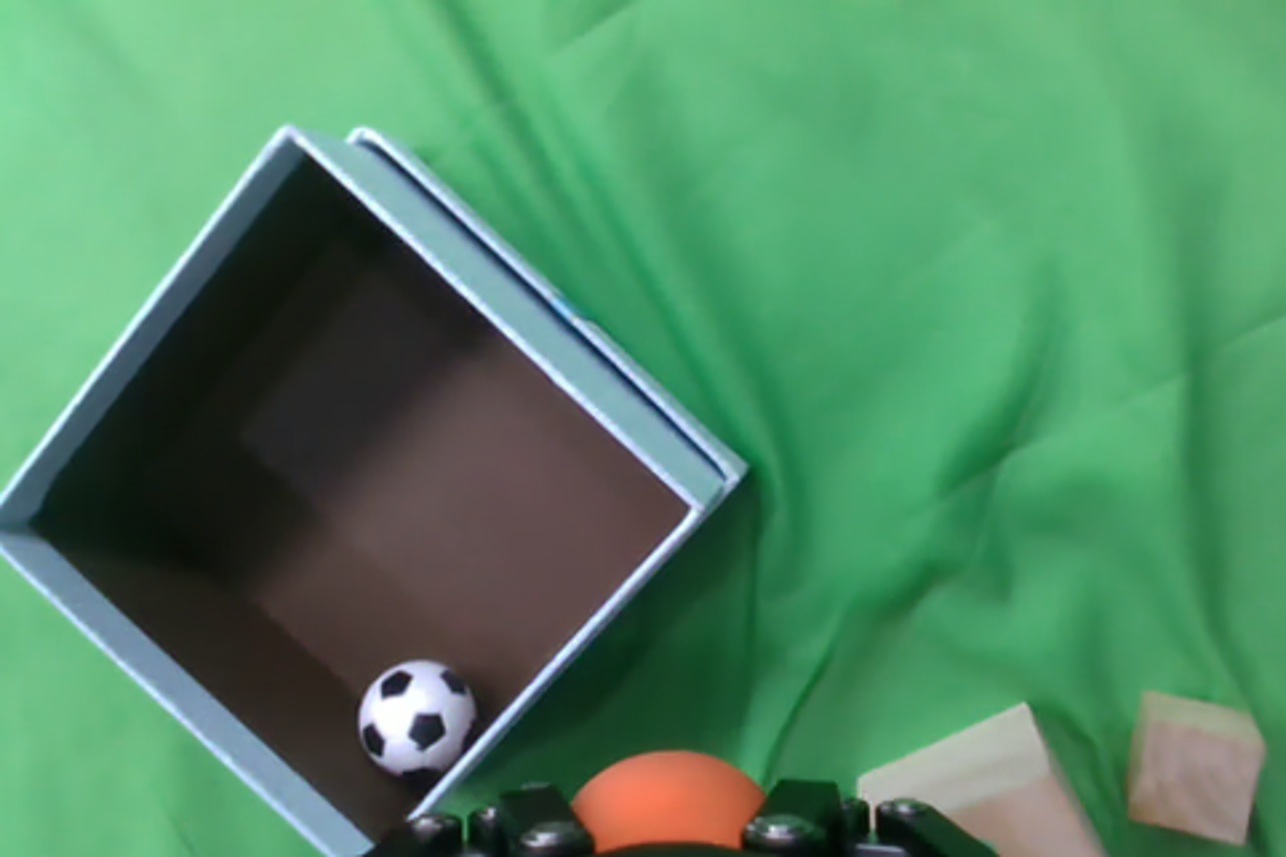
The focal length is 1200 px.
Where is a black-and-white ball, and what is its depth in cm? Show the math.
Pixel: (417, 706)
Endpoints: (398, 772), (434, 663)
Apparent size = sqrt((434 - 398)^2 + (772 - 663)^2) = 115 px
Actual size ≈ 3.4 cm
Depth = focal length * actual size / apparent size = 1200 * 3.4 / 115 = 35.5 cm
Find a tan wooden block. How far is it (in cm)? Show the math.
Pixel: (1199, 751)
Endpoints: (1180, 830), (1208, 705)
Apparent size = sqrt((1208 - 1180)^2 + (830 - 705)^2) = 128 px
Actual size ≈ 3.7 cm
Depth = focal length * actual size / apparent size = 1200 * 3.7 / 128 = 34.7 cm
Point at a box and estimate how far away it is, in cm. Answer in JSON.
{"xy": [364, 476], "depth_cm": 39.3}
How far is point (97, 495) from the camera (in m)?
0.377
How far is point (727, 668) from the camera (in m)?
0.382
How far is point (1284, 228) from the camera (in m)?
0.346
